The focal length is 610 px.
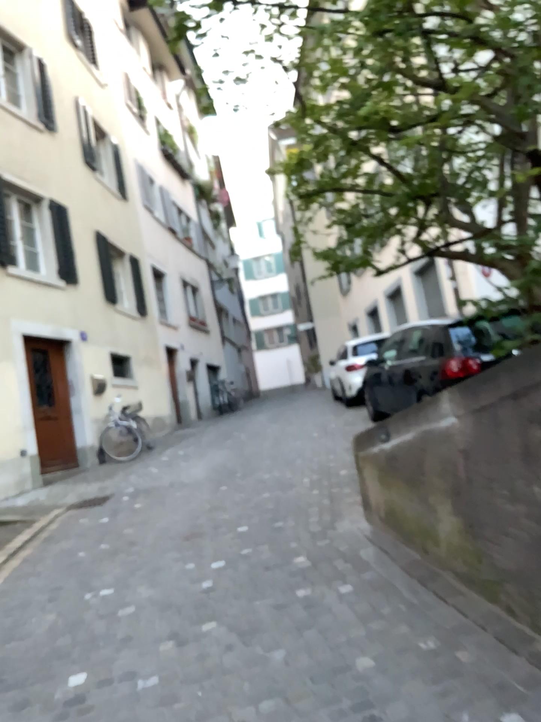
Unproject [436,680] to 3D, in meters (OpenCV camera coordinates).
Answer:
(0.67, 1.30, 2.44)

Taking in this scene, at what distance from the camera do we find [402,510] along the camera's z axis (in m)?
3.81

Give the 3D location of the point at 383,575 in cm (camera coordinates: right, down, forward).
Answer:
(65, 127, 350)

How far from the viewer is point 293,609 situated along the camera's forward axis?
10.8ft

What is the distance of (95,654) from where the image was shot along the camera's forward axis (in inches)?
127

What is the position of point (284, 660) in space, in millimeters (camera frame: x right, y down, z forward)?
(71, 1407, 2801)

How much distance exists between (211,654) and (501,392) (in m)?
1.88

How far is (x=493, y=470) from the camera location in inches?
112

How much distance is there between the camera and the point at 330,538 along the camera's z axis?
13.8 feet

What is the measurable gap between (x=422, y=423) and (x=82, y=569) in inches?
112

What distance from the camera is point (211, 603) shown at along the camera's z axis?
11.6 feet

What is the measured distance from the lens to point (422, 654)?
104 inches

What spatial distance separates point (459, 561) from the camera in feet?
10.4

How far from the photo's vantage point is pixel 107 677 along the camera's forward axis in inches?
117
